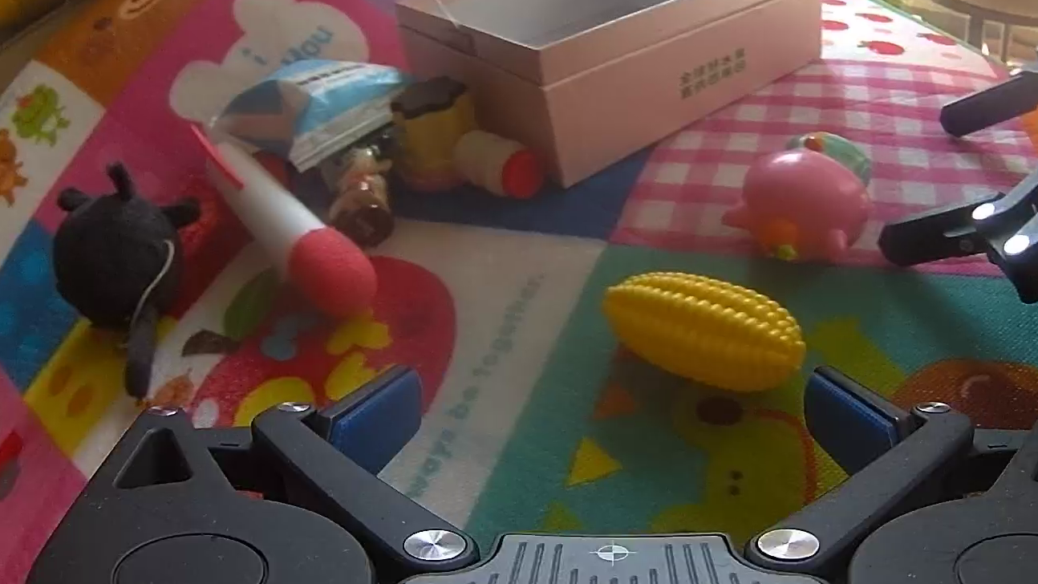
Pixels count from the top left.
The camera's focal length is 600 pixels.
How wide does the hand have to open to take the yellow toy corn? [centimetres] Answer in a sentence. The span of the yellow toy corn from edge to edge is 3.0 centimeters.
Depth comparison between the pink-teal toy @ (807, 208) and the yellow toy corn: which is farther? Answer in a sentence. Looking at the pink-teal toy @ (807, 208) and the yellow toy corn, the one further back is the pink-teal toy.
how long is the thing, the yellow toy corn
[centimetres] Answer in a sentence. The length of the yellow toy corn is about 6.3 centimeters.
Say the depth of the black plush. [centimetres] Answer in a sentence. The scene depth at the black plush is 21.4 centimeters.
